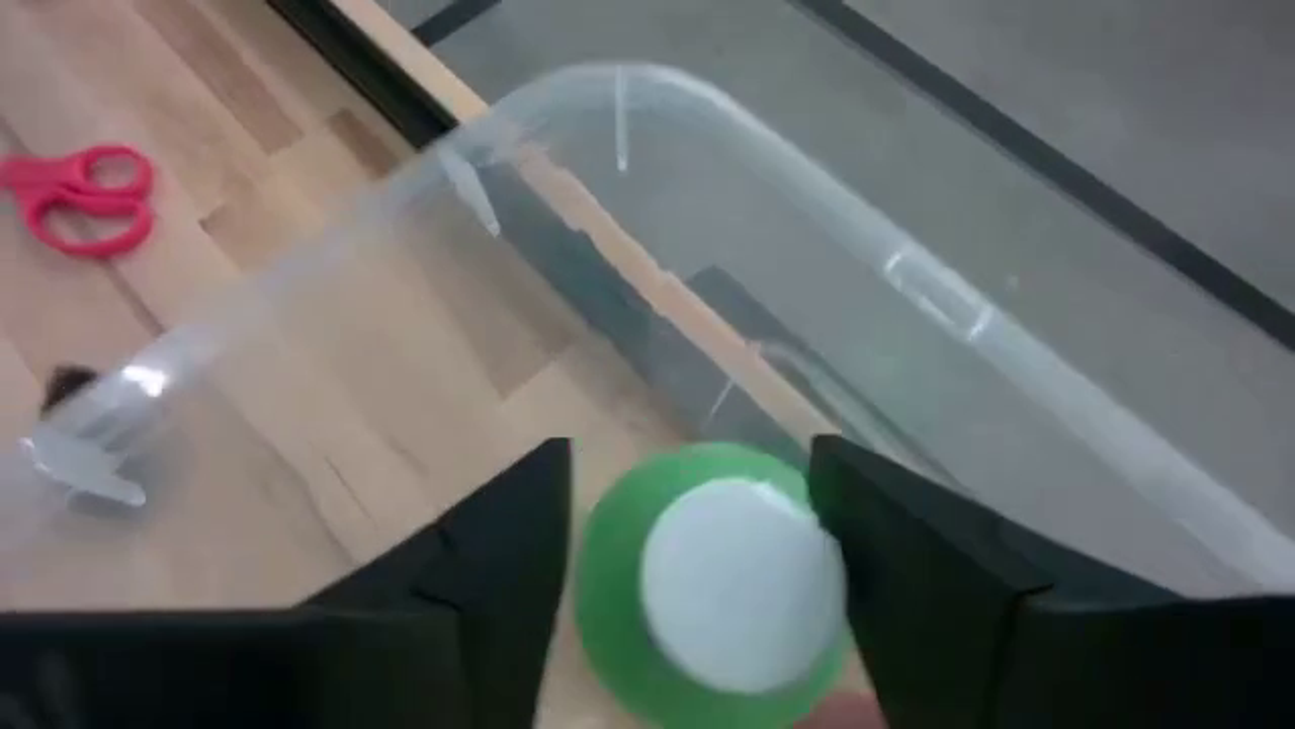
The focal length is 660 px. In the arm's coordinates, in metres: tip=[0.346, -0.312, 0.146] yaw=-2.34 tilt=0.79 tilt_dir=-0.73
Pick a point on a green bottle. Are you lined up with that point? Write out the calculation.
Green bottle: pixel (707, 568)
Going straight down, the gripper lands at: (705, 475)
Offset right in the picture ≈ 0.000 m
Offset up in the picture ≈ -0.017 m
Picture right, in the arm's axes = (cos(yaw), sin(yaw)) = (cos(-2.34), sin(-2.34)) = (-0.696, -0.718)
Picture up, in the arm's axes = (-sin(yaw), cos(yaw)) = (0.718, -0.696)
Move = offset right · picture right + offset up · picture up = 0.000 · (-0.696, -0.718) + (-0.017) · (0.718, -0.696) = (-0.012, 0.012) m
Target = tip + move = (0.346, -0.312) + (-0.012, 0.012) = (0.334, -0.300) m
Length of the move = √((-0.012)² + 0.012²) = 0.017 m
Lined up (within 0.02 m)? 0.017 < 0.02, so yes
